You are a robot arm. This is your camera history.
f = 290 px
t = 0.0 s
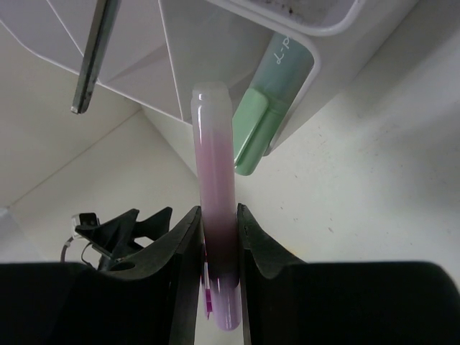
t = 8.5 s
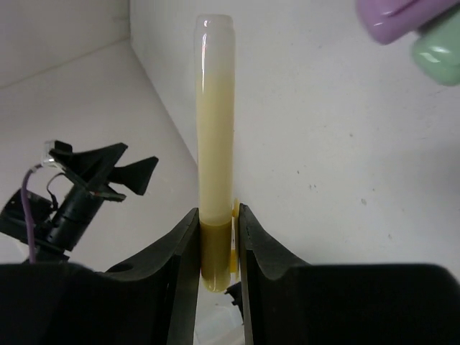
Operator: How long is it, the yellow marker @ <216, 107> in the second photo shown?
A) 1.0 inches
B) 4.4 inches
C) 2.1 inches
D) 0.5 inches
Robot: B) 4.4 inches
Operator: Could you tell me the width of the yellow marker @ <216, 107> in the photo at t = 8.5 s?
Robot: 0.5 inches
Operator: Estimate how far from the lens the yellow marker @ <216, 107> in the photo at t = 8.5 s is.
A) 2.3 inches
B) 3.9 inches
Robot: B) 3.9 inches
